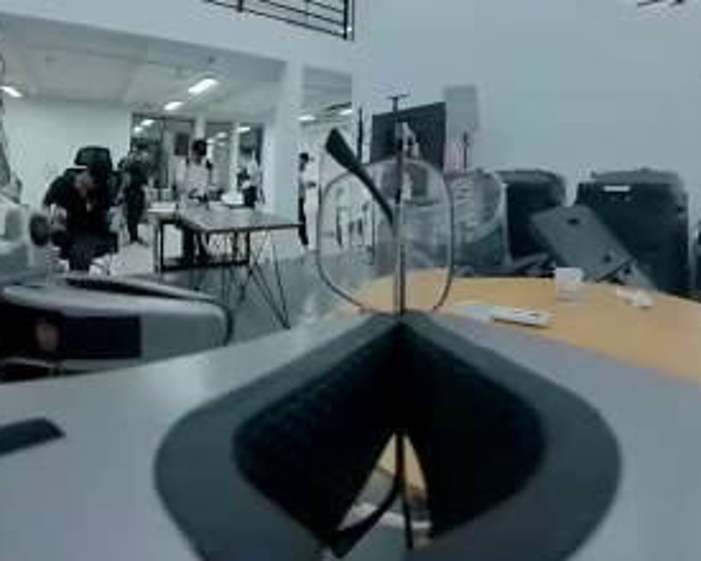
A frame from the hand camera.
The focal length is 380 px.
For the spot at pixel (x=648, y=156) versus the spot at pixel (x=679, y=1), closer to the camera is the spot at pixel (x=648, y=156).
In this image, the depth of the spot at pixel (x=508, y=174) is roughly 2.3m.
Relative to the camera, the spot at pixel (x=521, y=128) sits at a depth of 2.6m.
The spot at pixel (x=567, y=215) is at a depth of 1.4m.
